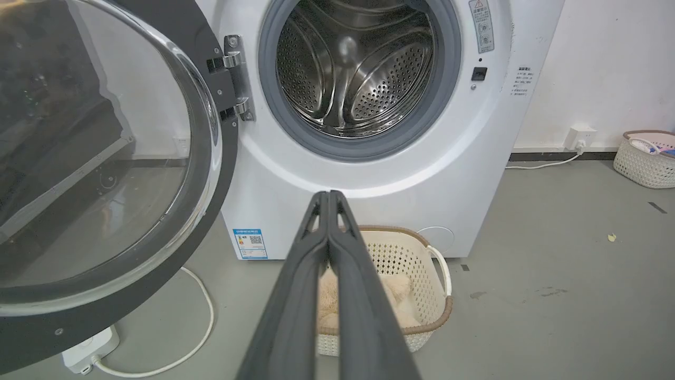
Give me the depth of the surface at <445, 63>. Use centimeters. 42.2 cm.
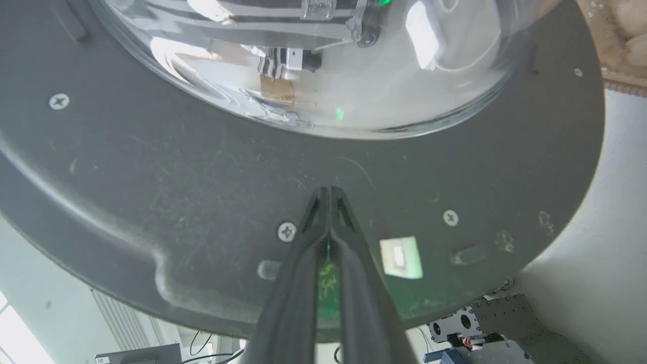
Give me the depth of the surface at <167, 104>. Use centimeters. 12.9 cm.
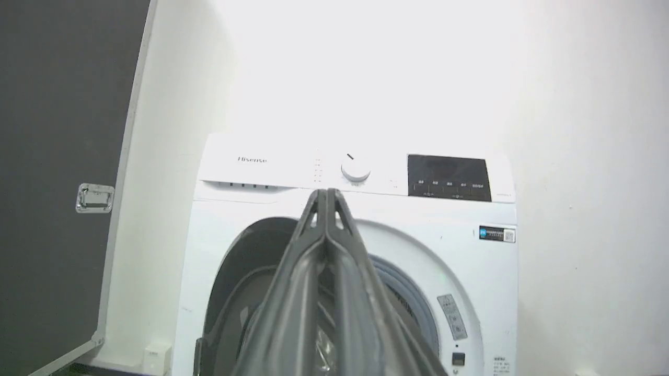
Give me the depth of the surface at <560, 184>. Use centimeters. 99.0 cm.
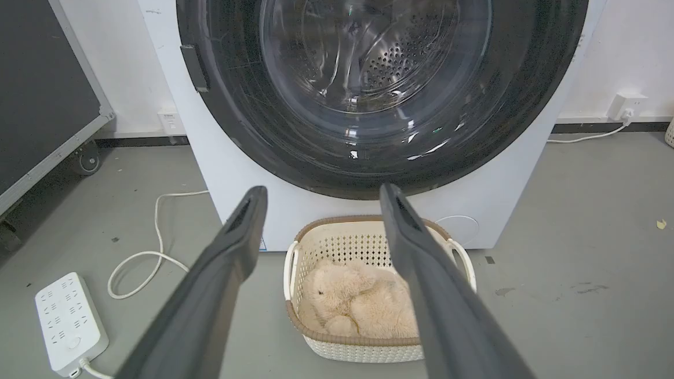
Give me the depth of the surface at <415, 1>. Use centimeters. 37.2 cm.
